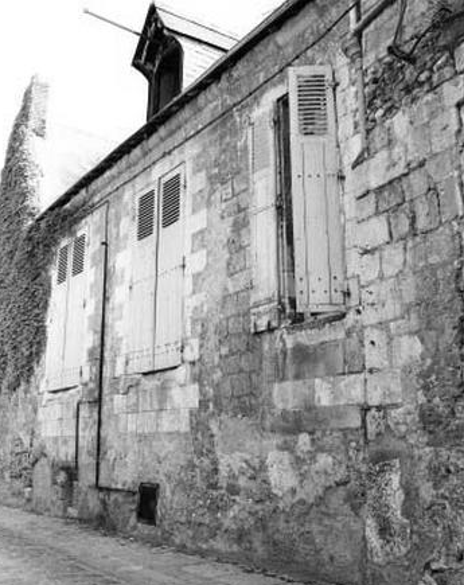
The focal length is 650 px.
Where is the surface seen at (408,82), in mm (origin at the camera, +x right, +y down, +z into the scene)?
(1145, -1363, 4149)

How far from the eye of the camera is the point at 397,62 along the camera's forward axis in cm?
429

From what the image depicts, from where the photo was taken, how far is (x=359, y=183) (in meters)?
4.47

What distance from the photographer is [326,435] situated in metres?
4.60

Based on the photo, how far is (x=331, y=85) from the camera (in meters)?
4.99

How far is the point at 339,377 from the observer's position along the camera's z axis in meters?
4.53

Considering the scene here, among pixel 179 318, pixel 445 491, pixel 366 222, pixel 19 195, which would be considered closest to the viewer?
pixel 445 491

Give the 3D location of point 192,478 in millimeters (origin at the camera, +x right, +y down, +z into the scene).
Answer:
(-351, 1673, 6034)

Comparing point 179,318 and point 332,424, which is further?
point 179,318

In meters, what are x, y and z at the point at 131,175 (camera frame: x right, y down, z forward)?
(-1.27, -1.47, 8.18)

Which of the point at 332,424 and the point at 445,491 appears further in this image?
the point at 332,424

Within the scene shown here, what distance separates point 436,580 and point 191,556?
2.76 metres

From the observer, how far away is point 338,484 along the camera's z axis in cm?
446

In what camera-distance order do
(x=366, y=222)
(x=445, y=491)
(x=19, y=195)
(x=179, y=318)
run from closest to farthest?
(x=445, y=491) < (x=366, y=222) < (x=179, y=318) < (x=19, y=195)

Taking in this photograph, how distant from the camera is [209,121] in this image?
6608 millimetres

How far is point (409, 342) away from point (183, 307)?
309 centimetres

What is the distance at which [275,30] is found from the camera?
5700 mm

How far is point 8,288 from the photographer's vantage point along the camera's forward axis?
11.9 m

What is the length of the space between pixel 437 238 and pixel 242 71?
3.16 meters

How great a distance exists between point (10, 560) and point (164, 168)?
13.7ft

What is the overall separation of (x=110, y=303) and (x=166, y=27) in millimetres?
3585

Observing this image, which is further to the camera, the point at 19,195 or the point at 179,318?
the point at 19,195

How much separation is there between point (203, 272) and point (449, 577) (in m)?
3.59
